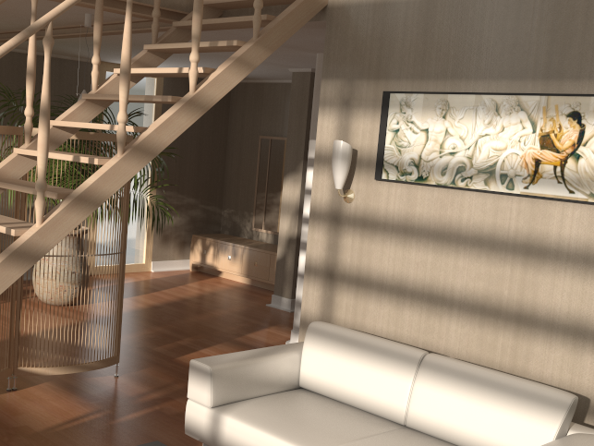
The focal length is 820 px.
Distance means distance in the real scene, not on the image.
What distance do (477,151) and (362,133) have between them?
2.47 ft

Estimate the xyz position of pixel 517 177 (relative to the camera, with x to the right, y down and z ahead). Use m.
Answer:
(1.06, -0.22, 4.01)

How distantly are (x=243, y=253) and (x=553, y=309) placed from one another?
5804 millimetres

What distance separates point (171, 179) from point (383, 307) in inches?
226

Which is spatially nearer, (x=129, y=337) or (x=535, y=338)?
(x=535, y=338)

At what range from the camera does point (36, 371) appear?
5035 millimetres

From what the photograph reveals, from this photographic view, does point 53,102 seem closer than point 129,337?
No

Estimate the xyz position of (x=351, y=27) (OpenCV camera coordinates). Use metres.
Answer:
(0.31, -1.12, 4.72)

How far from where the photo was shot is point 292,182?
8.18 meters

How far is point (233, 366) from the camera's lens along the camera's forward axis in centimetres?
401

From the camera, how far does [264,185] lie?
9.96 m

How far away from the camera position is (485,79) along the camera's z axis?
414 centimetres

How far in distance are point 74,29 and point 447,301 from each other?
13.2ft

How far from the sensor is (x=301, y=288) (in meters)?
6.74

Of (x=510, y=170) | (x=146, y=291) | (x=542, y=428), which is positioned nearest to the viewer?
(x=542, y=428)

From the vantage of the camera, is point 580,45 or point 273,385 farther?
point 273,385

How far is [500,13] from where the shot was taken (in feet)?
13.4

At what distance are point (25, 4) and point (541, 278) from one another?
3.86m

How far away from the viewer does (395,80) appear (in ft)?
14.8

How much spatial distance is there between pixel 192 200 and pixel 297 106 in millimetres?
2569

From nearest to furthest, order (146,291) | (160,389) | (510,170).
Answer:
(510,170) → (160,389) → (146,291)

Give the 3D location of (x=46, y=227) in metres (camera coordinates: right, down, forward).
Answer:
(-1.14, 0.02, 3.68)

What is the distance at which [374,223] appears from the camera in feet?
15.2
